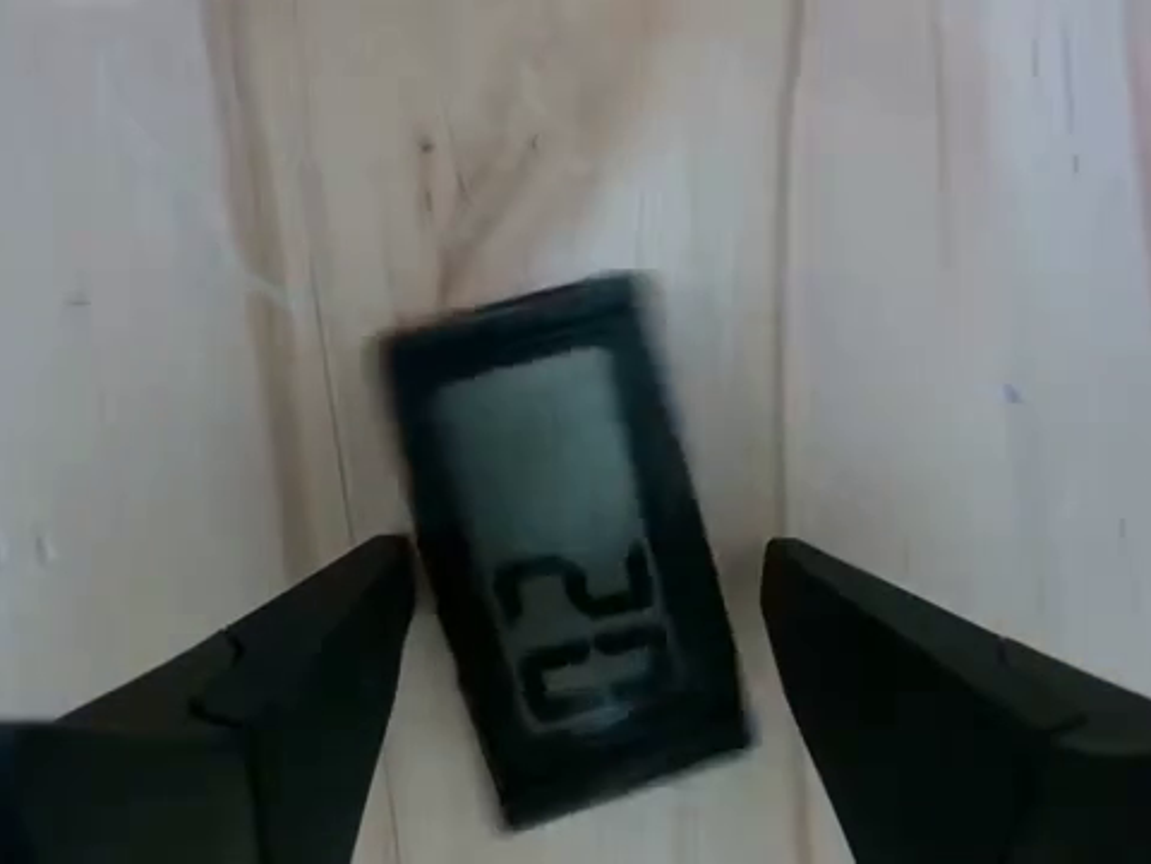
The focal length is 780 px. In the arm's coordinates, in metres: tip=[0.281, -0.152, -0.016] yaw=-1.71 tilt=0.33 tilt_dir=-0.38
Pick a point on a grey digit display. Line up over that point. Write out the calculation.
Grey digit display: at (562, 579)
Where the gripper would land: (590, 568)
Error right in the image ≈ -0.006 m
Error up in the image ≈ 0.001 m
Image right, in the arm's axes = (cos(yaw), sin(yaw)) = (cos(-1.71), sin(-1.71)) = (-0.139, -0.990)
Image up, in the arm's axes = (-sin(yaw), cos(yaw)) = (0.990, -0.139)
Move = error right · image right + error up · image up = -0.006 · (-0.139, -0.990) + 0.001 · (0.990, -0.139) = (0.002, 0.006) m
New position = tip + move = (0.281, -0.152) + (0.002, 0.006) = (0.283, -0.146) m
Distance to move = √(0.002² + 0.006²) = 0.006 m
Lined up before moving (within 0.02 m)? 0.006 < 0.02, so yes
